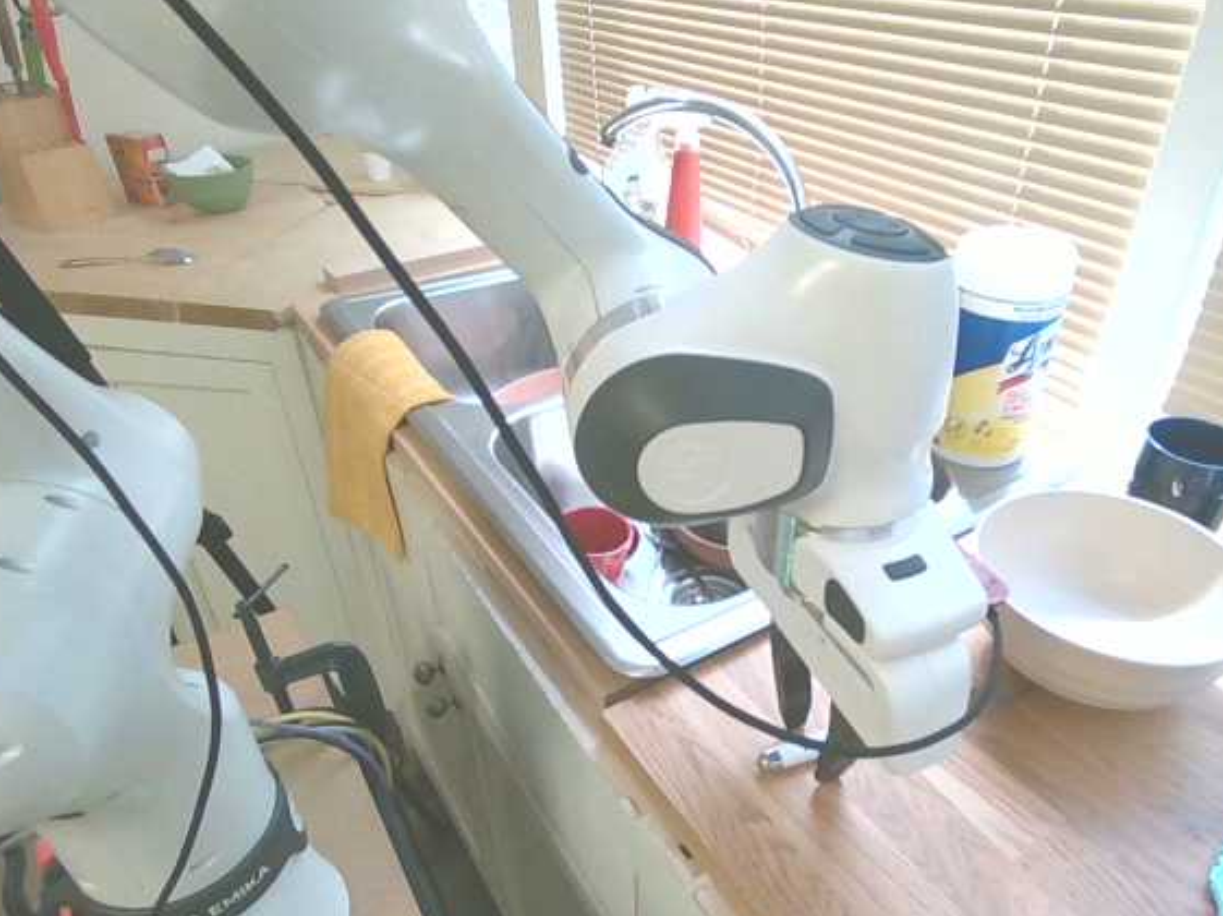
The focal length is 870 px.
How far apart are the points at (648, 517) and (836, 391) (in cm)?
9.6
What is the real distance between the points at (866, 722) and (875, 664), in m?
0.054
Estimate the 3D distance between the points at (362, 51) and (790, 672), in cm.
41.6
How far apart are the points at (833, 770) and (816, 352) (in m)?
0.277
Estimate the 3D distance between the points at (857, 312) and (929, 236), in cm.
4.9
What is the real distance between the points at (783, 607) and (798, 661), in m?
0.059
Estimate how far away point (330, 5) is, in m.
0.251
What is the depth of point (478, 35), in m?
0.338
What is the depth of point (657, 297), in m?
0.381
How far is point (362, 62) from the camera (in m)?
0.273
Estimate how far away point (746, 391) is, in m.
0.345
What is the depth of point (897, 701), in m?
0.403
